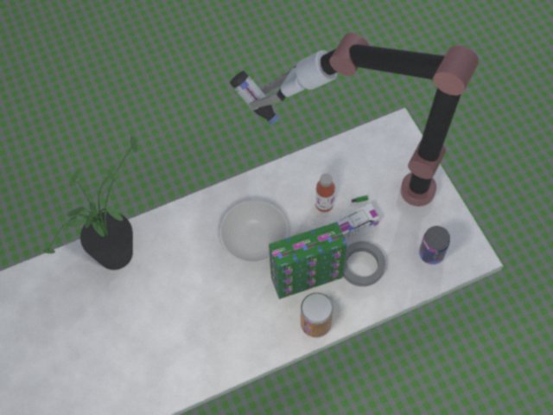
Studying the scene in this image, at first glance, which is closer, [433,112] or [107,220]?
[433,112]

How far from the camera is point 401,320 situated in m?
2.836

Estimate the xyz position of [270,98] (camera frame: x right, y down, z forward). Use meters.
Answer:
(-0.016, -0.265, 2.096)

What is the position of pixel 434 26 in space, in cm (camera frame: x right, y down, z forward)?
(62.0, -71.1, 336.8)

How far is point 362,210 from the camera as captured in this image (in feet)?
6.942

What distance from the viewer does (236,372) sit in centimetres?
198.2

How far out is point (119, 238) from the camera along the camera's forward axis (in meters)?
2.015

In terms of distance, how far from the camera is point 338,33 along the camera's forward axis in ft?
11.028

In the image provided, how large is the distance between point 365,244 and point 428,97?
4.219ft

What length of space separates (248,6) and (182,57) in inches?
13.84

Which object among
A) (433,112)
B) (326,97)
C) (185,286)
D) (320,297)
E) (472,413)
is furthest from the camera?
(326,97)

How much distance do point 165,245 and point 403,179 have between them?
0.620 m

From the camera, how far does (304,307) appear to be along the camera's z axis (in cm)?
193.3

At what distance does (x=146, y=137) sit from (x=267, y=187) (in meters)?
1.093

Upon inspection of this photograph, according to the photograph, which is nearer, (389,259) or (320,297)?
(320,297)

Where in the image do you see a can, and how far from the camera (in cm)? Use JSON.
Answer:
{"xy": [316, 315], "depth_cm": 192.4}

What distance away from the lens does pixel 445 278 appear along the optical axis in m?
2.075

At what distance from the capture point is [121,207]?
303.9cm
